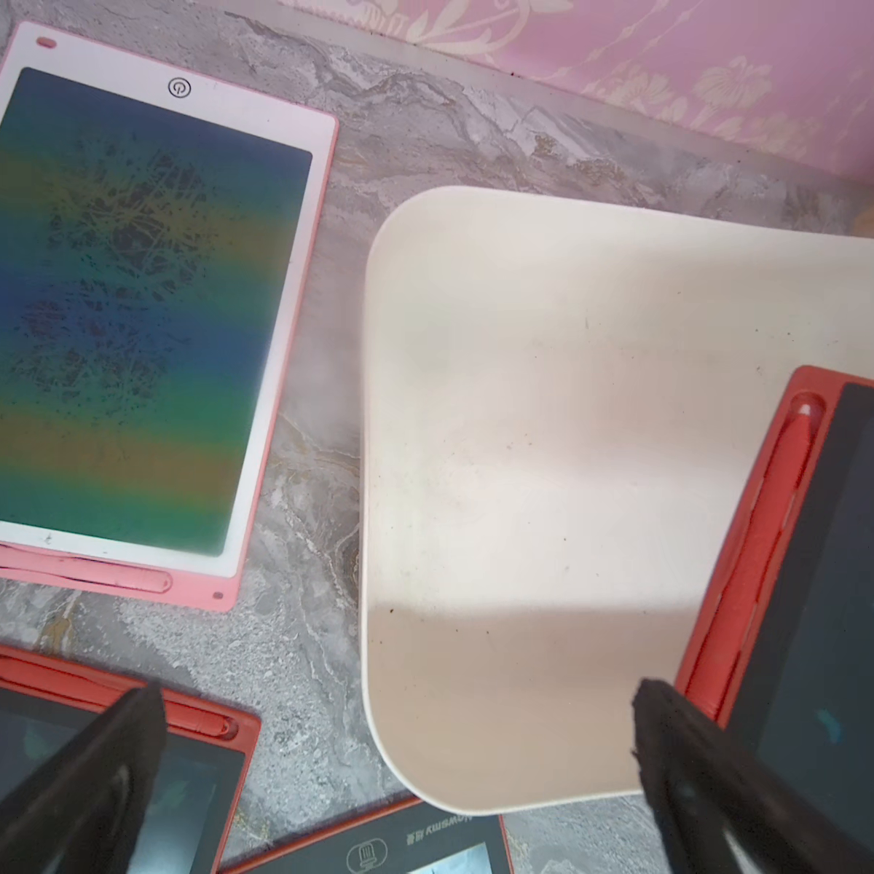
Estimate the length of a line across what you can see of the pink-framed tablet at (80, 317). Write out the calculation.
Actual size ~ 28.5 cm
Edges: (24, 580), (137, 56)
Size in pixels = sqrt((137 - 24)**2 + (580 - 56)**2) = 536 px
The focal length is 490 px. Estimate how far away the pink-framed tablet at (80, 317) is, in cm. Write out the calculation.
Depth = focal length * actual size / size in pixels = 490 * 28.5 / 536 = 26.1 cm
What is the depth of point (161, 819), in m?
0.23
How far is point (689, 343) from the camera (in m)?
0.33
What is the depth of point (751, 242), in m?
0.27
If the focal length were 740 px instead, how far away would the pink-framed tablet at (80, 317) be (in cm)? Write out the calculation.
Depth = focal length * actual size / size in pixels = 740 * 28.5 / 536 = 39.3 cm
